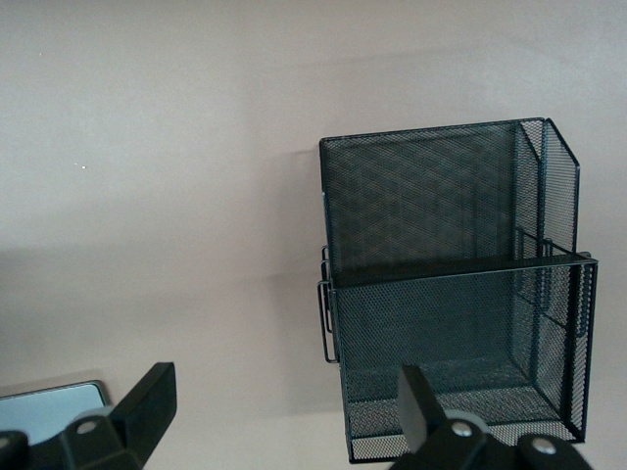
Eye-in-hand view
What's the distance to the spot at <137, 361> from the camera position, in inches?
roughly 20.9 in

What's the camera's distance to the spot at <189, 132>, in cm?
roughly 46.3 cm

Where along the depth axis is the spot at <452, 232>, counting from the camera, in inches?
roughly 19.2 in

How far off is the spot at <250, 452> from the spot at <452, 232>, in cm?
roughly 43.8 cm

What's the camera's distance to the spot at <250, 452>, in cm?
roughly 56.7 cm

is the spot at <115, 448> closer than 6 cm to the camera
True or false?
false

